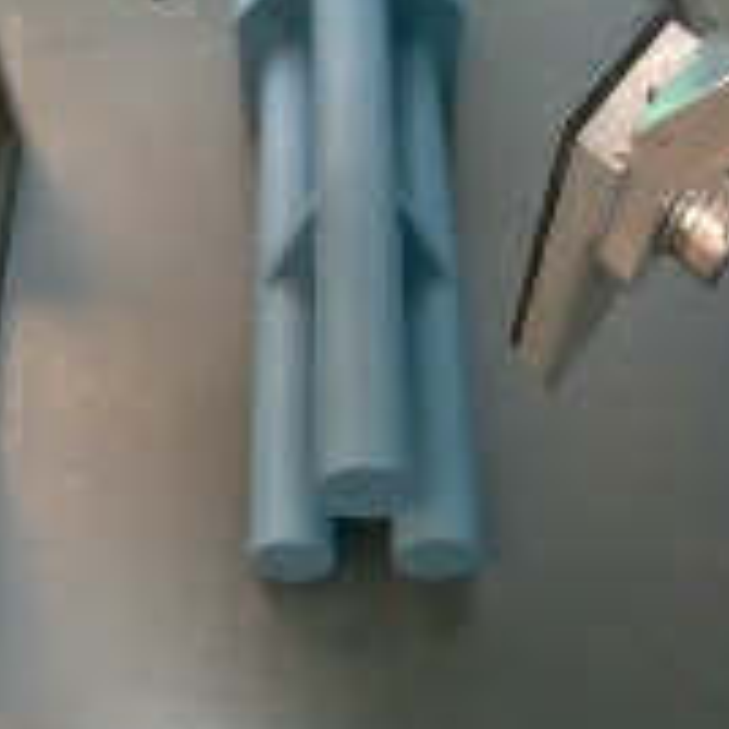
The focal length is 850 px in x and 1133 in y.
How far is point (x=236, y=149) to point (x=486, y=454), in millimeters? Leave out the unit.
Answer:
102
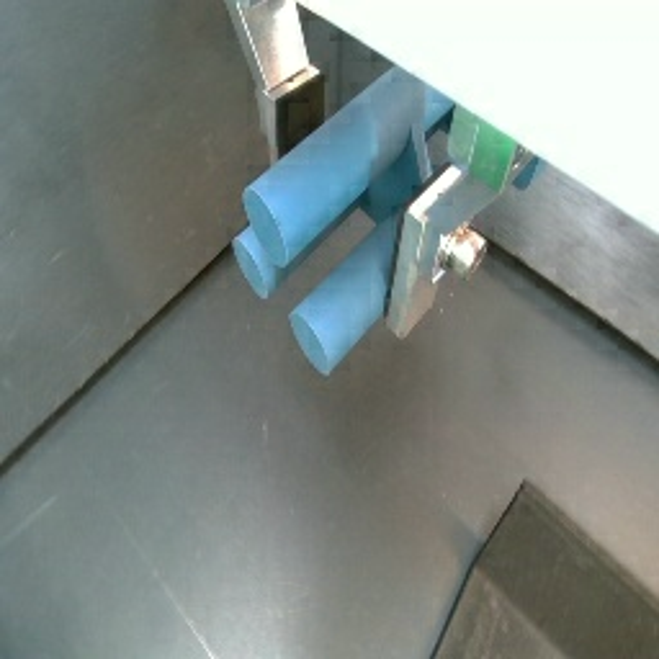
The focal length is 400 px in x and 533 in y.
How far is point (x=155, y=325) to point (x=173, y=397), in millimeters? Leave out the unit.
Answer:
42
